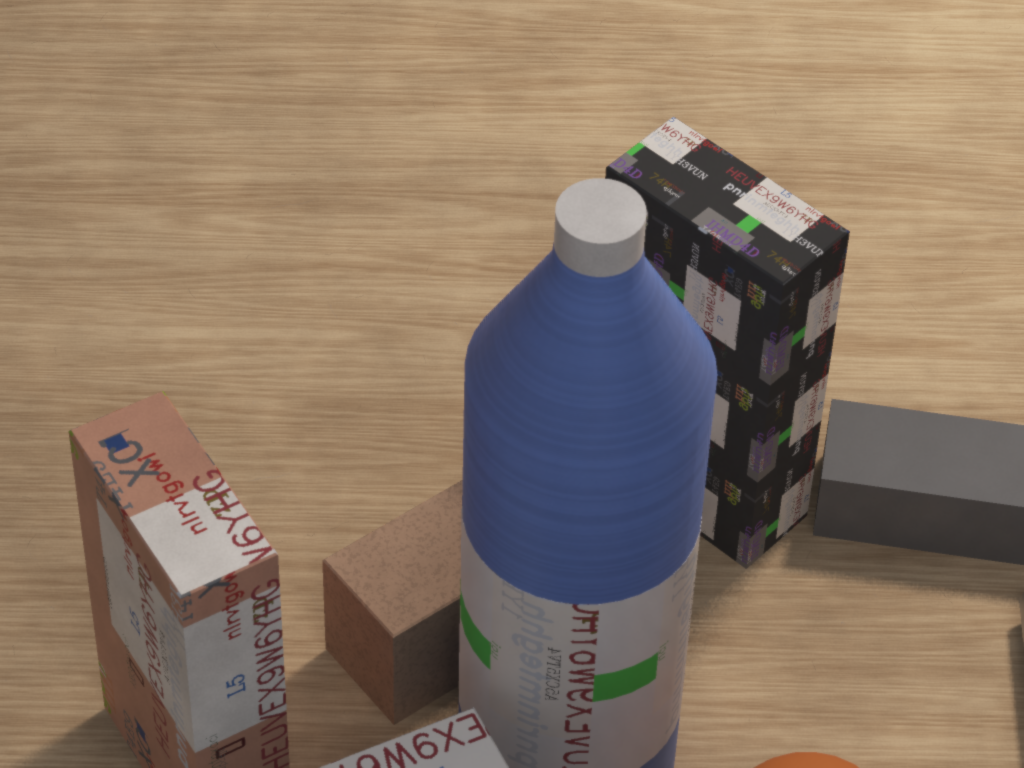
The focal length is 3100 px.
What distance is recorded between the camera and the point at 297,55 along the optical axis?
152.1 centimetres

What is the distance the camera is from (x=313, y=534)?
1324 mm

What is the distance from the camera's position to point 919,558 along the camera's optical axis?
1323 mm

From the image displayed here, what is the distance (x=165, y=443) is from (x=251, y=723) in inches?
4.49

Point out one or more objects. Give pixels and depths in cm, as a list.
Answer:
- bottle (583, 498): 106.4 cm

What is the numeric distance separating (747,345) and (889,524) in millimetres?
137

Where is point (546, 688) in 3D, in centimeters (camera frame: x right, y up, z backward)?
(1.3, -11.3, -115.0)

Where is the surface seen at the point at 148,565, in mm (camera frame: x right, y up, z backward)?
(-129, -65, -1104)

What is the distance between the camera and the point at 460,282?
1.423m

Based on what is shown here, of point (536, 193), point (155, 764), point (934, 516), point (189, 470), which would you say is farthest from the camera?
point (536, 193)

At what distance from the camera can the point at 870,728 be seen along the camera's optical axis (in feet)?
4.150

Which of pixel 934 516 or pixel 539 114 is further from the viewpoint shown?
pixel 539 114

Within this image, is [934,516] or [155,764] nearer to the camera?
[155,764]

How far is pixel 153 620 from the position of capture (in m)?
1.130

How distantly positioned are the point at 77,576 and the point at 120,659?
112 mm

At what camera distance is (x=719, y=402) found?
4.133 feet

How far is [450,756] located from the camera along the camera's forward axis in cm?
114.7

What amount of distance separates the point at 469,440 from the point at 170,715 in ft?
0.566
